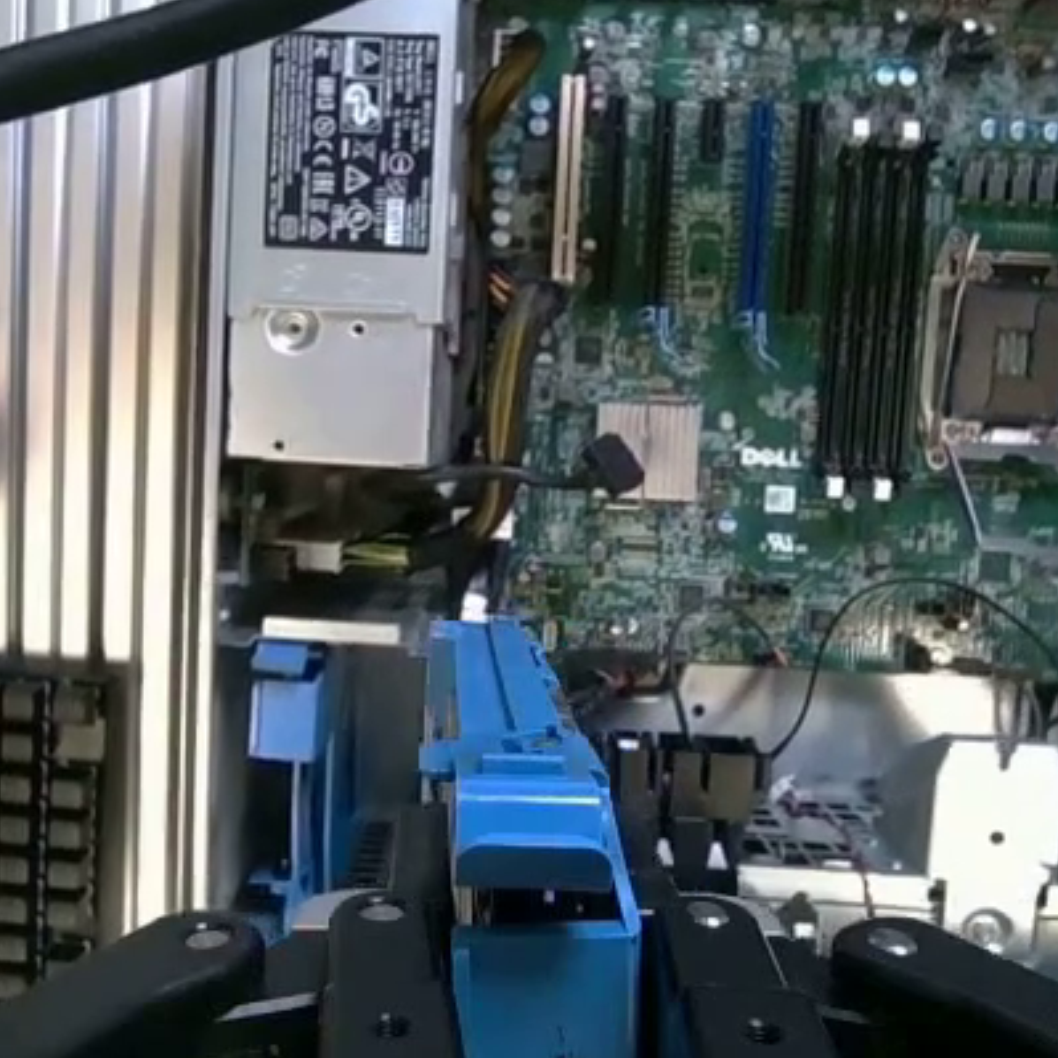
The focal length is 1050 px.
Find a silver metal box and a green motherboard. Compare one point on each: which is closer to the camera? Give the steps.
Silver metal box: at (343, 152), depth ~ 31.3 cm
Green motherboard: at (778, 171), depth ~ 45.0 cm
Comparison: 31.3 < 45.0
Closer: silver metal box
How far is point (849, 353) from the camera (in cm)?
45.4
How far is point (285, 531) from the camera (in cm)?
39.0
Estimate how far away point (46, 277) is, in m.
0.492
